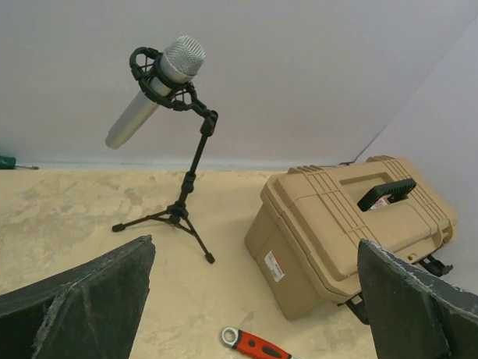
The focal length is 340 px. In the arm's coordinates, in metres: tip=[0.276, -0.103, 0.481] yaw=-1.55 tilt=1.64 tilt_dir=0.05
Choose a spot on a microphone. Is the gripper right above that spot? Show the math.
Microphone: pixel (182, 58)
Going straight down, the gripper lands: below the image
Error right in the image ≈ -0.076 m
Error up in the image ≈ 0.325 m
Image right, in the arm's axes = (cos(yaw), sin(yaw)) = (cos(-1.55), sin(-1.55)) = (0.021, -1.000)
Image up, in the arm's axes = (-sin(yaw), cos(yaw)) = (1.000, 0.021)
Move = error right * image right + error up * image up = -0.076 * (0.021, -1.000) + 0.325 * (1.000, 0.021) = (0.323, 0.083) m
Goal = tip + move = (0.276, -0.103) + (0.323, 0.083) = (0.599, -0.020) m
Distance to move = sqrt(0.323^2 + 0.083^2) = 0.333 m
Lined up (within 0.02 m)? 0.333 >= 0.02, so no
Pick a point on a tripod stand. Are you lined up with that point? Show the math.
Tripod stand: pixel (146, 73)
Going straight down, the gripper lands: below the image
Error right in the image ≈ -0.117 m
Error up in the image ≈ 0.330 m
Image right, in the arm's axes = (cos(yaw), sin(yaw)) = (cos(-1.55), sin(-1.55)) = (0.021, -1.000)
Image up, in the arm's axes = (-sin(yaw), cos(yaw)) = (1.000, 0.021)
Move = error right * image right + error up * image up = -0.117 * (0.021, -1.000) + 0.330 * (1.000, 0.021) = (0.328, 0.124) m
Goal = tip + move = (0.276, -0.103) + (0.328, 0.124) = (0.604, 0.021) m
Distance to move = sqrt(0.328^2 + 0.124^2) = 0.351 m
Lined up (within 0.02 m)? 0.351 >= 0.02, so no
